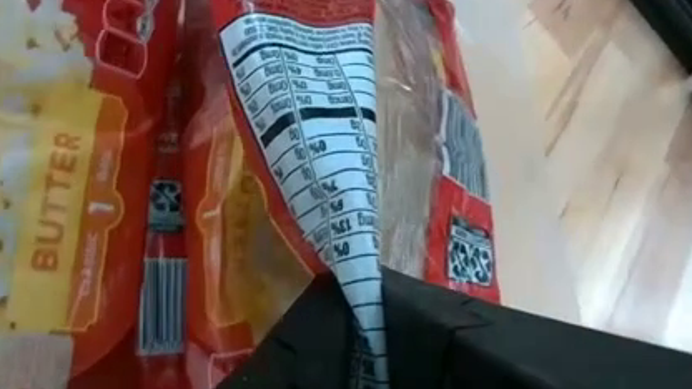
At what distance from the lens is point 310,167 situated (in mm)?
97

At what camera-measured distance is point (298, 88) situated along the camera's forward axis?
10.3 centimetres

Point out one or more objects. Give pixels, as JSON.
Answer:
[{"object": "bag", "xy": [361, 344]}]

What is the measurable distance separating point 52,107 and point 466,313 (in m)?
0.114

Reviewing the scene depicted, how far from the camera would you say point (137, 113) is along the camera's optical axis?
145 millimetres

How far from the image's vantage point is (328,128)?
0.102 metres

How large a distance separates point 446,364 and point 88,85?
0.119 meters

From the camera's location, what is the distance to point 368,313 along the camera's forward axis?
88 millimetres

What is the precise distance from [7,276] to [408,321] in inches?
3.66

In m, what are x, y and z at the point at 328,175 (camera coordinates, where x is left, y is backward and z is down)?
(0.003, -0.097, -0.003)

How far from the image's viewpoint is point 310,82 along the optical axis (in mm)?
105

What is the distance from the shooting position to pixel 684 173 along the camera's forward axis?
1.179 ft

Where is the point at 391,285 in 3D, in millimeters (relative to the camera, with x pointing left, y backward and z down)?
(-7, -89, 15)

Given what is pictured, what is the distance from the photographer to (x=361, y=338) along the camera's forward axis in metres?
0.087

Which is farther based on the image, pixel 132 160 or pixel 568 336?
pixel 132 160

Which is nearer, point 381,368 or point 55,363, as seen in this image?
point 381,368
